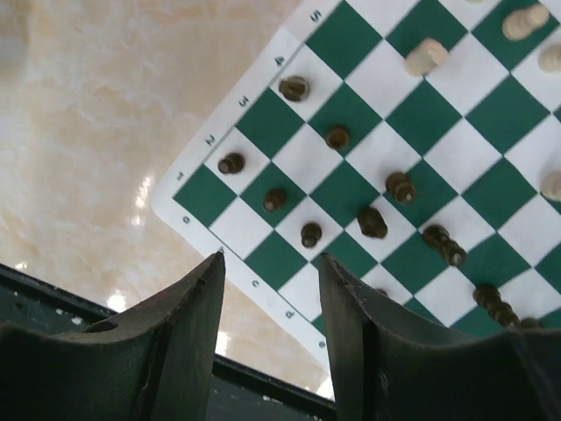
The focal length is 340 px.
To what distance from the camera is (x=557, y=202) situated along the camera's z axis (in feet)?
0.76

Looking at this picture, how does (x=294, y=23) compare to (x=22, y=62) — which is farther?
(x=22, y=62)

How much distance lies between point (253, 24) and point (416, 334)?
0.756 ft

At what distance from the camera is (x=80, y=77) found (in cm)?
25.9

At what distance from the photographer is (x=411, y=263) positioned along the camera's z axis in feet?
0.84

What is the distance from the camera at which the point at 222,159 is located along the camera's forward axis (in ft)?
0.76

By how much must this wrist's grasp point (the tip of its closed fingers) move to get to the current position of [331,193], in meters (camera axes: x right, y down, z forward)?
(0.041, -0.035, 0.102)

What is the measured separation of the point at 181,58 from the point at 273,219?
0.13 meters

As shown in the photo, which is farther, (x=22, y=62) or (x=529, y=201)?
(x=22, y=62)

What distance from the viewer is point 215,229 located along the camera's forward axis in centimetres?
27.1

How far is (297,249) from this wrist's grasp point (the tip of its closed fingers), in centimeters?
11.8

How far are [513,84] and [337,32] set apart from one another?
0.389 ft

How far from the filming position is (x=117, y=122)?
0.26 m

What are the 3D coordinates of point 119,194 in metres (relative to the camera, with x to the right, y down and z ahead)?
(-0.130, -0.015, 0.277)

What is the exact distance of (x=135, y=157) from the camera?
10.55 inches

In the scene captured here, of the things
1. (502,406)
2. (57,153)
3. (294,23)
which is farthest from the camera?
(57,153)

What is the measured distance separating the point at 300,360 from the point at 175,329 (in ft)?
0.79

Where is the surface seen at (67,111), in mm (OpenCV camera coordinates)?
(-168, -80, 267)

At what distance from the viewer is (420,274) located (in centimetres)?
25.6

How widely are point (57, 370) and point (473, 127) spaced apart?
25.5 cm

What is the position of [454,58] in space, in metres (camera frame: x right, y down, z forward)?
(0.113, -0.100, 0.220)

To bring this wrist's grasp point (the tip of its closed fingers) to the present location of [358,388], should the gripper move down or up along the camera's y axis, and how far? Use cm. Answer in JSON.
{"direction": "down", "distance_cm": 2.0}

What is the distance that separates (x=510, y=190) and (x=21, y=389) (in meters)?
0.27

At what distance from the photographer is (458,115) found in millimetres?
227

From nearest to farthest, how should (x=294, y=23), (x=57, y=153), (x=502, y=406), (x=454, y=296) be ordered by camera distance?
(x=502, y=406)
(x=294, y=23)
(x=454, y=296)
(x=57, y=153)

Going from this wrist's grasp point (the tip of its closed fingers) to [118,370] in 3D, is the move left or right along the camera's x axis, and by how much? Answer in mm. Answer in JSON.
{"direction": "left", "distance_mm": 20}

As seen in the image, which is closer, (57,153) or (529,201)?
(529,201)
